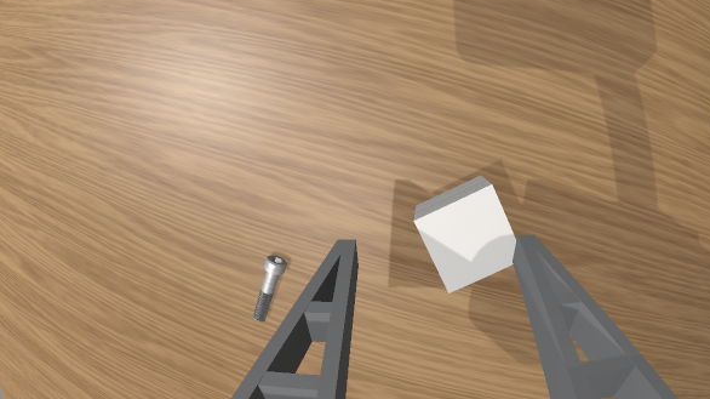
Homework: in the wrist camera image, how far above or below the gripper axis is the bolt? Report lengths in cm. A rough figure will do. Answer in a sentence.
That's 5 centimeters down, gripper frame.
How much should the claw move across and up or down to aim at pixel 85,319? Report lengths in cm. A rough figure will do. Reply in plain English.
Needs 20 centimeters left and 9 centimeters down to point at pixel 85,319.
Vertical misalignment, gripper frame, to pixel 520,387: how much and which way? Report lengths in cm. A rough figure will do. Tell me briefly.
A correction of 9 centimeters down.
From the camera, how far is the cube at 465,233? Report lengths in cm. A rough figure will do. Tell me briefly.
13 centimeters.
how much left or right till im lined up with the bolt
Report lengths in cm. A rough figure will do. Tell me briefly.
From here, 6 centimeters left.
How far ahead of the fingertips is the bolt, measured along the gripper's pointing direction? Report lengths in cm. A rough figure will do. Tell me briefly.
About 3 centimeters along the axis.
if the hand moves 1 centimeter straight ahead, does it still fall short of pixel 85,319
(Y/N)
Y
